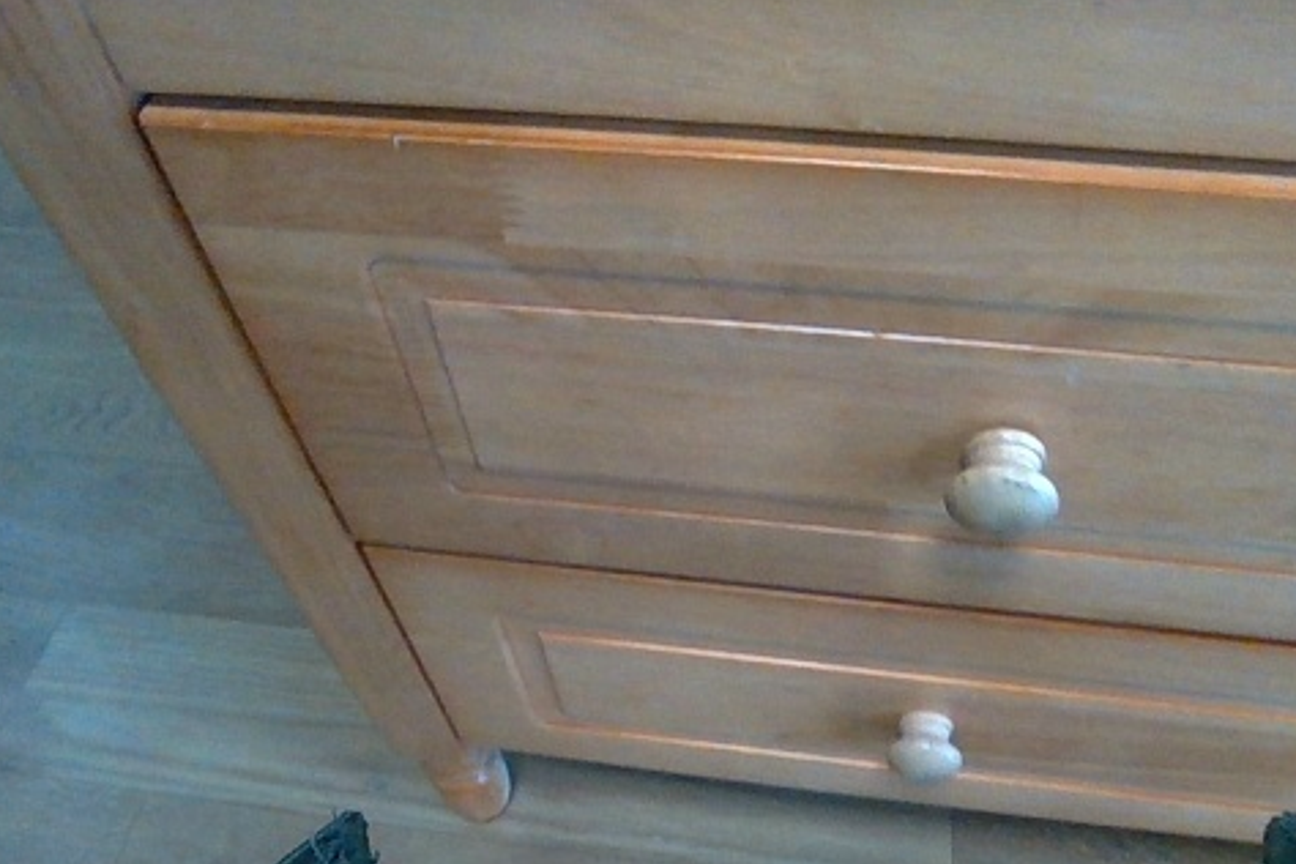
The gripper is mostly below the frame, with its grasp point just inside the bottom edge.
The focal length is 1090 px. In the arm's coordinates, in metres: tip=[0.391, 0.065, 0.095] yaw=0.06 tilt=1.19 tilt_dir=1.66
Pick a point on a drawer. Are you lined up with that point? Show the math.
Drawer: pixel (736, 408)
Going straight down, the gripper lands: below the image
Gap right in the image ≈ -0.008 m
Gap up in the image ≈ 0.150 m
Image right, in the arm's axes = (cos(yaw), sin(yaw)) = (cos(0.06), sin(0.06)) = (0.998, 0.060)
Image up, in the arm's axes = (-sin(yaw), cos(yaw)) = (-0.060, 0.998)
Move = gap right * image right + gap up * image up = -0.008 * (0.998, 0.060) + 0.150 * (-0.060, 0.998) = (-0.017, 0.149) m
Target = tip + move = (0.391, 0.065) + (-0.017, 0.149) = (0.374, 0.214) m
Distance to move = sqrt((-0.017)^2 + 0.149^2) = 0.150 m
Lined up (within 0.02 m)? 0.150 >= 0.02, so no
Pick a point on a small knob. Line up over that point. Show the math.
Small knob: pixel (925, 745)
Going straight down, the gripper lands: below the image
Gap right in the image ≈ 0.048 m
Gap up in the image ≈ 0.140 m
Image right, in the arm's axes = (cos(yaw), sin(yaw)) = (cos(0.06), sin(0.06)) = (0.998, 0.060)
Image up, in the arm's axes = (-sin(yaw), cos(yaw)) = (-0.060, 0.998)
Move = gap right * image right + gap up * image up = 0.048 * (0.998, 0.060) + 0.140 * (-0.060, 0.998) = (0.040, 0.143) m
Target = tip + move = (0.391, 0.065) + (0.040, 0.143) = (0.431, 0.208) m
Distance to move = sqrt(0.040^2 + 0.143^2) = 0.148 m
Lined up to begin with (within 0.02 m)? 0.148 >= 0.02, so no
